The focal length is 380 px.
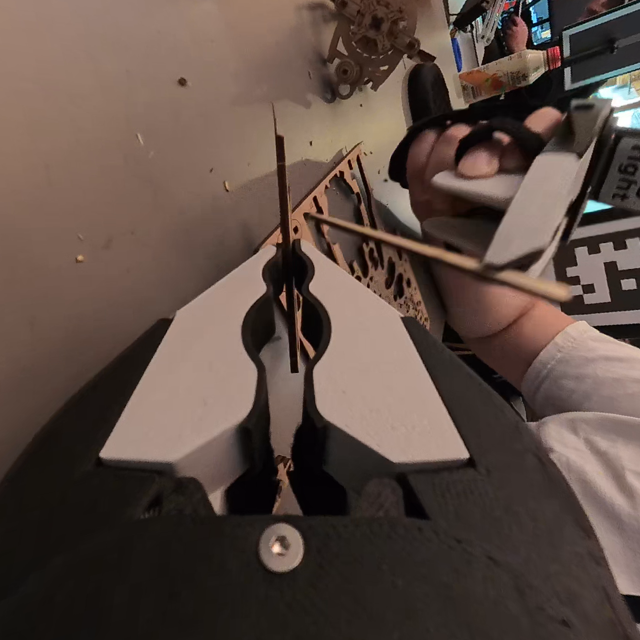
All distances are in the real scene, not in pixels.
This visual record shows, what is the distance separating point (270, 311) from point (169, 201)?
0.172 ft

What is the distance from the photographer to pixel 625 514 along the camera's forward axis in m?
0.31

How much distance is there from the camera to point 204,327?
3.61 inches

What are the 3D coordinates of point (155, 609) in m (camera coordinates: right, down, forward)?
(-0.020, 0.033, 0.048)

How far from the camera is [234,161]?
148 mm

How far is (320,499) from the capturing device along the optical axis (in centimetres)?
17.7

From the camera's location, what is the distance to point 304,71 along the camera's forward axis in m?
0.20

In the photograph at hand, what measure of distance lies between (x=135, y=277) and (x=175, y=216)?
2.7cm

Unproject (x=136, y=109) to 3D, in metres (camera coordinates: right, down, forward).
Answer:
(-0.058, -0.067, 0.110)

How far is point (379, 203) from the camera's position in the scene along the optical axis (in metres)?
0.29

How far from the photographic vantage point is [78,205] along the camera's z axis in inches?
3.73

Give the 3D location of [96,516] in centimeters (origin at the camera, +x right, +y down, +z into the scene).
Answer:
(-3.4, 2.8, 5.9)

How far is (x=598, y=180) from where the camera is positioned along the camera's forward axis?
9.49 inches

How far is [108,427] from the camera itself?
0.230 feet

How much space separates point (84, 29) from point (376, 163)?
0.22 meters
